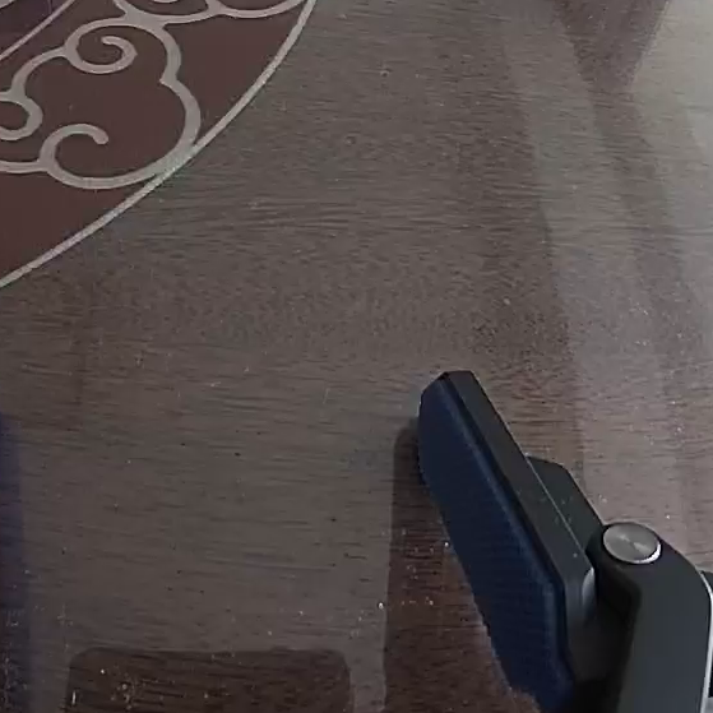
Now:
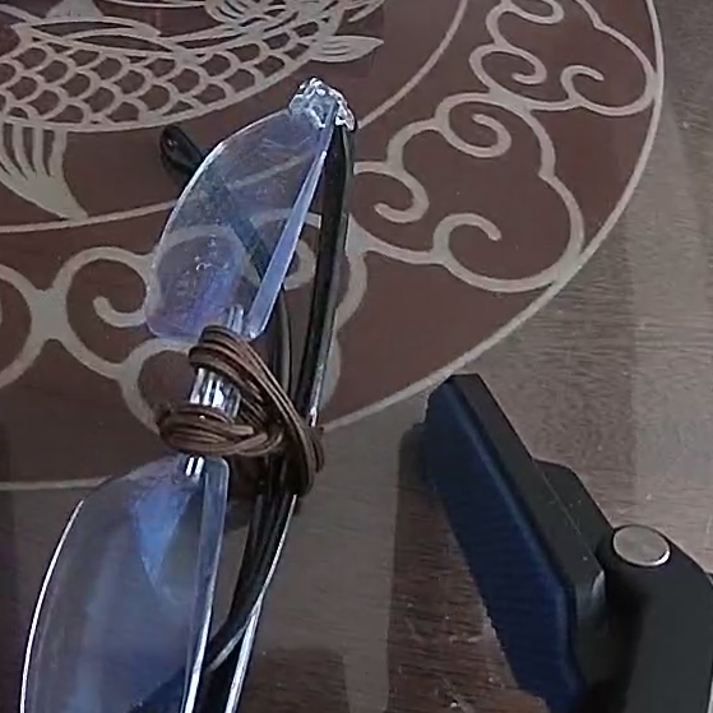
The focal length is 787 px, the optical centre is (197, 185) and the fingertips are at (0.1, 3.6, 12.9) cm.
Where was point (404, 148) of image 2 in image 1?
[29, 76]
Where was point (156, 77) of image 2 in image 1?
out of view
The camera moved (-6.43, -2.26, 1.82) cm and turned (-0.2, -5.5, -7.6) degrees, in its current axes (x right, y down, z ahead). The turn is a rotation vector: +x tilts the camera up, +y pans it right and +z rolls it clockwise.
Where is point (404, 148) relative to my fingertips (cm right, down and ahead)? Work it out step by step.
Same point in image 1: (29, 76)
Lens distortion: small
Without the rotation = (29, 76) rotated by (0.2, 5.5, 7.6) degrees = (122, 59)
Disparity in x = 122 - 404 = -282 px
Pixels from centre = 122 - 197 = -75 px
Depth = (focal length * move right - pixels from centre * move ahead) / disparity = (787 * (-6.43) - (-75) * 1.82) / (-282) = (-5060.41 - (-136.5)) / (-282) = -4923.91 / (-282) = 17.5 cm
Right of the camera = (x - centre x) * depth / focal length = (404 - 197) * 17.5 / 787 = 4.6 cm
Down from the camera = (y - centre y) * depth / focal length = (148 - 185) * 17.5 / 787 = -0.8 cm
Offset = (right, down, depth) - fingertips = (4.6, -0.8, 17.5) - (0.1, 3.6, 12.9) = (4.5, -4.4, 4.6) cm
Between the fingers? no
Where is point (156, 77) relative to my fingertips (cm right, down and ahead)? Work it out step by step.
Same point in image 1: out of view, so can't triangulate
Depth: about 18.2 cm
Right of the camera = (x - centre x) * depth / focal length = (156 - 197) * 18.2 / 787 = -0.9 cm
Down from the camera = (y - centre y) * depth / focal length = (77 - 185) * 18.2 / 787 = -2.5 cm
Offset = (right, down, depth) - fingertips = (-0.9, -2.5, 18.2) - (0.1, 3.6, 12.9) = (-1.0, -6.1, 5.3) cm
Between the fingers? no
